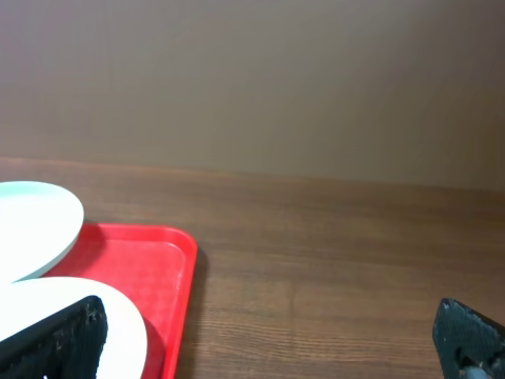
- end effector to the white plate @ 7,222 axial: 10.8 in
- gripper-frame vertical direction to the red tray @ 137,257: down
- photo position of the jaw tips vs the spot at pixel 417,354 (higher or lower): higher
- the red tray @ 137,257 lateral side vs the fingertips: left
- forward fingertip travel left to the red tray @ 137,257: 9.7 in
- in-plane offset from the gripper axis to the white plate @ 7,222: 12.3 in left, 5.2 in down
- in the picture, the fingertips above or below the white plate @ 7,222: below
